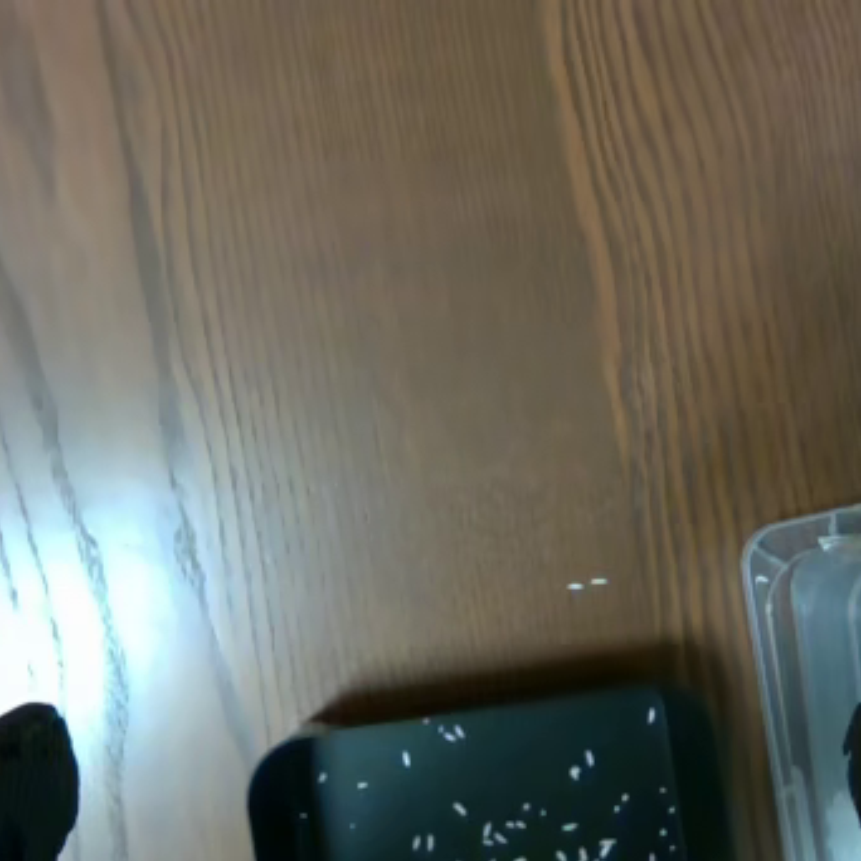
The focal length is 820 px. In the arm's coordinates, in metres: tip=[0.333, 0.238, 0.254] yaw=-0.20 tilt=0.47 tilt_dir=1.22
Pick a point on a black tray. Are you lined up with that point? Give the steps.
Black tray: at (497, 756)
Spot straight below the gripper: (408, 538)
Error right in the picture: about 0.040 m
Error up in the picture: about -0.096 m
Picture right, in the arm's axes = (cos(yaw), sin(yaw)) = (cos(-0.20), sin(-0.20)) = (0.980, -0.199)
Picture up, in the arm's axes = (-sin(yaw), cos(yaw)) = (0.199, 0.980)
Move = error right * picture right + error up * picture up = 0.040 * (0.980, -0.199) + (-0.096) * (0.199, 0.980) = (0.020, -0.102) m
New position = tip + move = (0.333, 0.238) + (0.020, -0.102) = (0.353, 0.136) m
Length of the move = sqrt(0.020^2 + (-0.102)^2) = 0.104 m
Lined up (within 0.02 m)? 0.104 >= 0.02, so no
